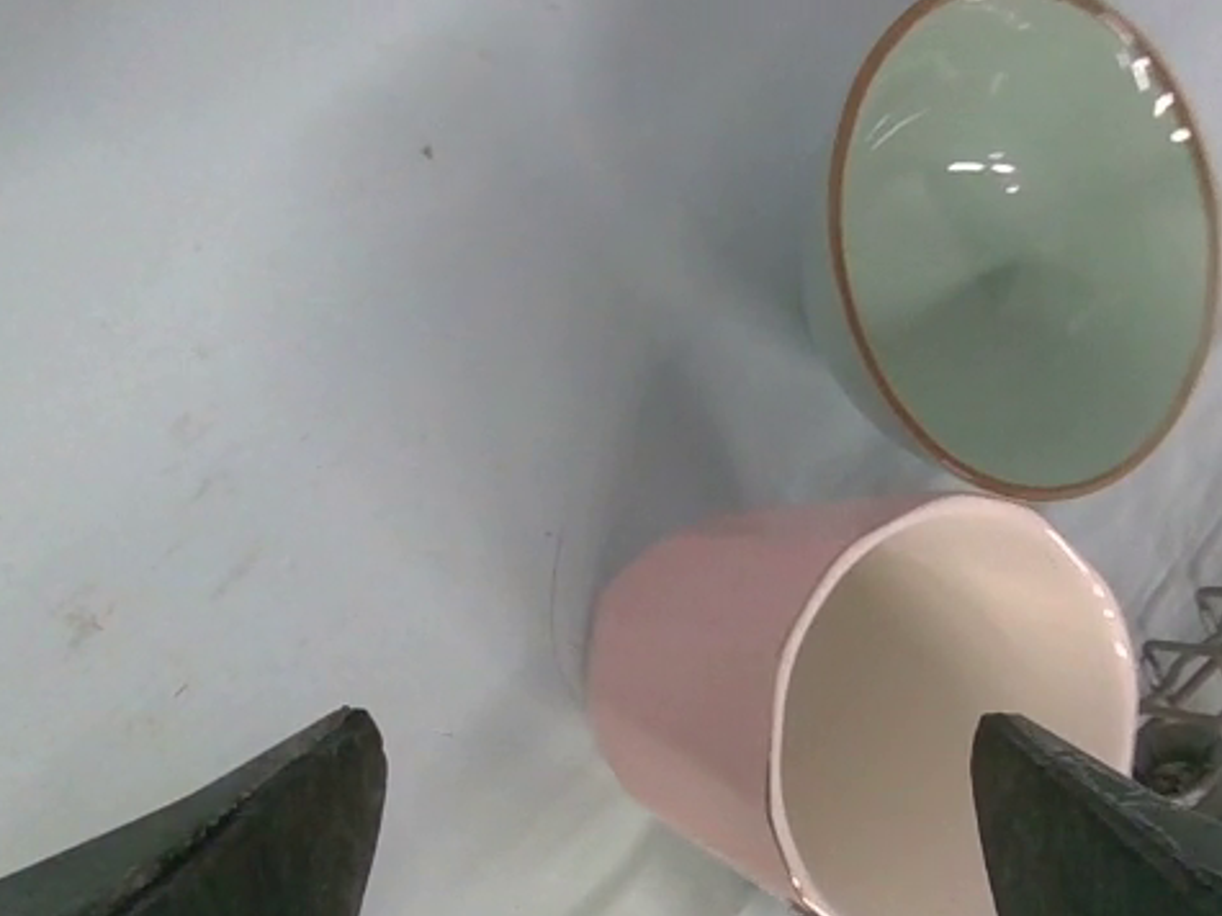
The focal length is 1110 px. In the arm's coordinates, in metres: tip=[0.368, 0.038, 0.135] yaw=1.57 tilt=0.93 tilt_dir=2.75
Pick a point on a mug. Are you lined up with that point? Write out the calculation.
Mug: at (873, 737)
Where the gripper would land if lowered vertically: (432, 666)
Gap right in the image ≈ 0.077 m
Gap up in the image ≈ -0.014 m
Image right, in the arm's axes = (cos(yaw), sin(yaw)) = (cos(1.57), sin(1.57)) = (0.001, 1.000)
Image up, in the arm's axes = (-sin(yaw), cos(yaw)) = (-1.000, 0.001)
Move = gap right × image right + gap up × image up = 0.077 × (0.001, 1.000) + (-0.014) × (-1.000, 0.001) = (0.014, 0.077) m
Goal = tip + move = (0.368, 0.038) + (0.014, 0.077) = (0.382, 0.115) m
Length of the move = √(0.014² + 0.077²) = 0.078 m
Lined up (within 0.02 m)? 0.078 ≥ 0.02, so no
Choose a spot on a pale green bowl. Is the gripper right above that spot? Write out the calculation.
Pale green bowl: at (1030, 232)
Where the gripper would land if lowered vertically: (432, 666)
Gap right in the image ≈ 0.159 m
Gap up in the image ≈ 0.114 m
Image right, in the arm's axes = (cos(yaw), sin(yaw)) = (cos(1.57), sin(1.57)) = (0.001, 1.000)
Image up, in the arm's axes = (-sin(yaw), cos(yaw)) = (-1.000, 0.001)
Move = gap right × image right + gap up × image up = 0.159 × (0.001, 1.000) + 0.114 × (-1.000, 0.001) = (-0.114, 0.159) m
Goal = tip + move = (0.368, 0.038) + (-0.114, 0.159) = (0.254, 0.197) m
Length of the move = √((-0.114)² + 0.159²) = 0.196 m
Lined up (within 0.02 m)? 0.196 ≥ 0.02, so no
